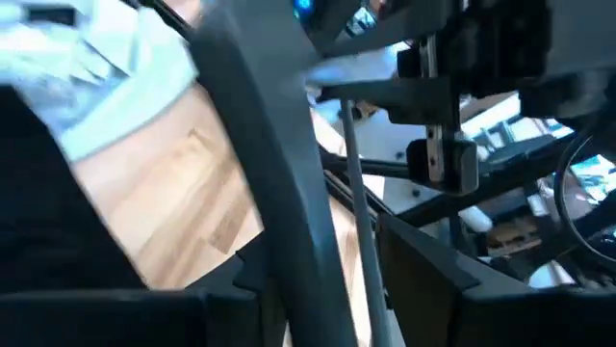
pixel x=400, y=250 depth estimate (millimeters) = 84
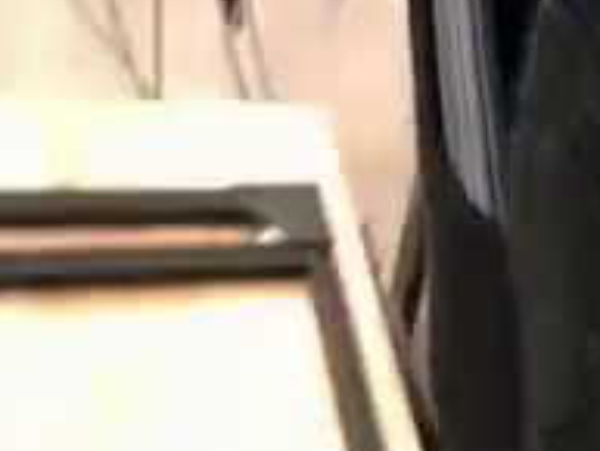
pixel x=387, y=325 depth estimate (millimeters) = 668
